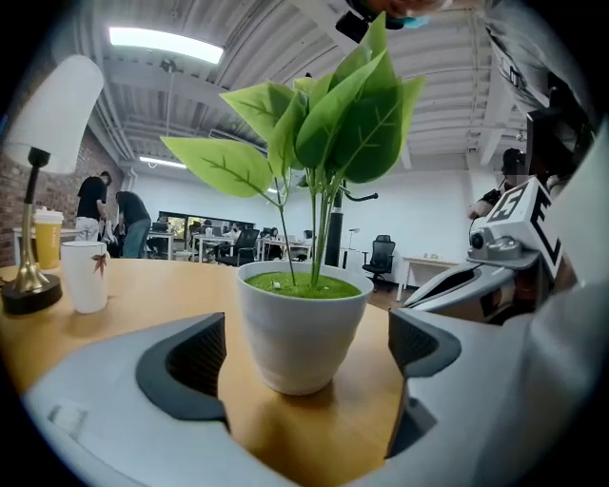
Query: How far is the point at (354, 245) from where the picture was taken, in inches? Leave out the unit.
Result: 145.6
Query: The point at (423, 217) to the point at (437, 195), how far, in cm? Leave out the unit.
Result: 57.2
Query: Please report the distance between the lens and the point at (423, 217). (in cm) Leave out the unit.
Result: 260.9
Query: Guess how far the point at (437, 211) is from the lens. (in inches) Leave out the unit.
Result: 95.3
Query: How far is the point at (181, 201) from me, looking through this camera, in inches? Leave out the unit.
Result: 142.1
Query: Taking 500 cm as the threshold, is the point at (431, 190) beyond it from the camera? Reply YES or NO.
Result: NO
